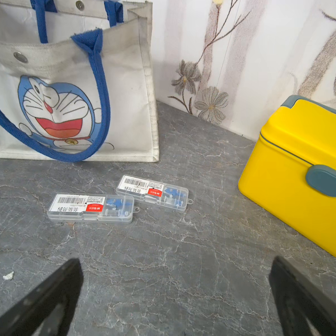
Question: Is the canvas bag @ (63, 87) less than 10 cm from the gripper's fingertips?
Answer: no

